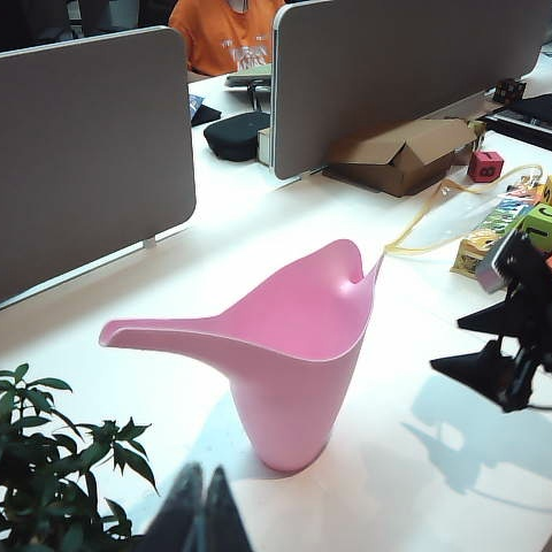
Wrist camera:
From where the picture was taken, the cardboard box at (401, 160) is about forty inches away.
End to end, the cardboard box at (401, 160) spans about eleven inches.
